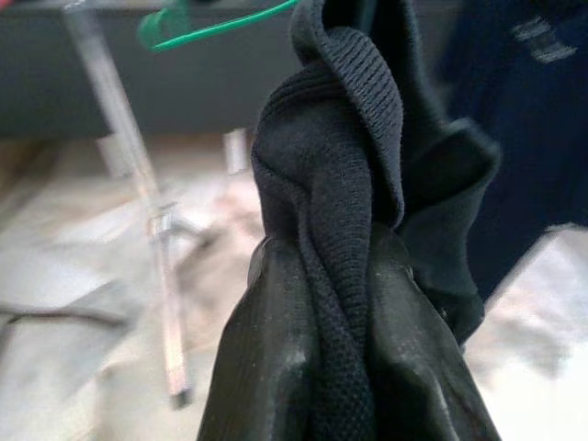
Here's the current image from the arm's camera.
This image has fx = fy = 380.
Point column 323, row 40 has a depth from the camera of 7.1 cm.
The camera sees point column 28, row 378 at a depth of 76.7 cm.
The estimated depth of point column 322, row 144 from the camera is 7.7 cm.
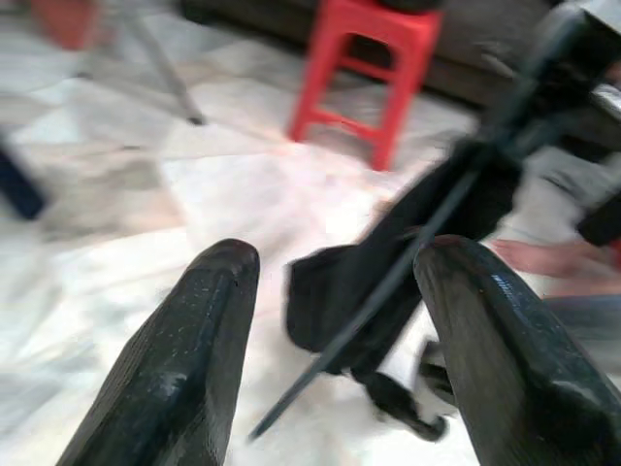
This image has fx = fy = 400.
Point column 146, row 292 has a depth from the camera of 90.1 cm.
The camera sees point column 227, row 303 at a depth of 6.9 cm.
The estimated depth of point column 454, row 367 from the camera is 8.0 cm.
